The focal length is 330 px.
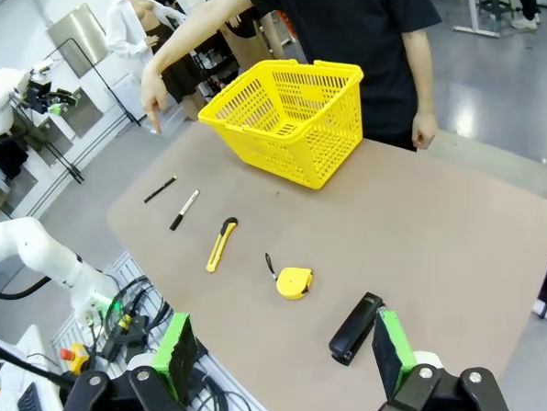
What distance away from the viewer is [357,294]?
0.55m

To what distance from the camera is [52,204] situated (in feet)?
12.07

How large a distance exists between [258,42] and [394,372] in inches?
91.35

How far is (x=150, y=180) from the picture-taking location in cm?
109.2

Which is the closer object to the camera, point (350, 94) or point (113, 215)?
point (350, 94)

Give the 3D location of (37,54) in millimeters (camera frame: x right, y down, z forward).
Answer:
(-2784, -1790, 2914)

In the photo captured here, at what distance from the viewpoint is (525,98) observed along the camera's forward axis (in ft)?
6.05

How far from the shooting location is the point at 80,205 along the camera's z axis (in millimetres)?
3272

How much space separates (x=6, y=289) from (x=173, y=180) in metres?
3.68

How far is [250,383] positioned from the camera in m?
0.52

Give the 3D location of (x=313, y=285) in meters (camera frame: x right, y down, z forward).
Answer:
(0.073, 0.146, 0.594)

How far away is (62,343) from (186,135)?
0.92m

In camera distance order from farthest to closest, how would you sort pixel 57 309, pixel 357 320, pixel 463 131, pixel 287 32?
1. pixel 287 32
2. pixel 57 309
3. pixel 463 131
4. pixel 357 320

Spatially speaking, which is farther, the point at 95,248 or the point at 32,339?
the point at 95,248

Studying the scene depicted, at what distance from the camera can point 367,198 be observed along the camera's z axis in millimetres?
671

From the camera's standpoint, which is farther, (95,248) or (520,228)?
(95,248)

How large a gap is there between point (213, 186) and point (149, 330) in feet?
1.45

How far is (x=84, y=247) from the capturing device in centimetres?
268.7

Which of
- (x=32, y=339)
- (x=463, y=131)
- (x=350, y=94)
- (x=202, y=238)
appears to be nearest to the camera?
(x=350, y=94)

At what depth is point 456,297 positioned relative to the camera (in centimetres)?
46.7

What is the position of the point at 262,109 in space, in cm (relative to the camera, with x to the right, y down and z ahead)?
(-3.3, -27.1, 91.7)

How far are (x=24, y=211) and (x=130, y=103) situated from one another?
197.1 centimetres

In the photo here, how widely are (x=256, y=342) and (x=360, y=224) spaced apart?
29.9 cm
